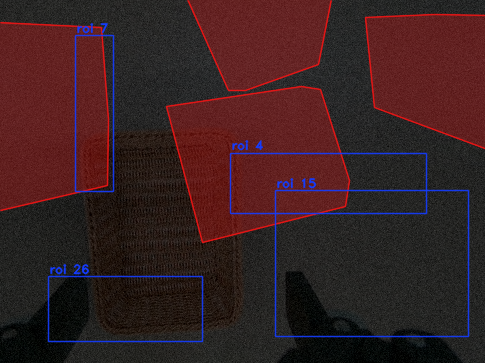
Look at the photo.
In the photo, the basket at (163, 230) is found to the left of the gripper.
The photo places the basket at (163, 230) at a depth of 23.2 inches.
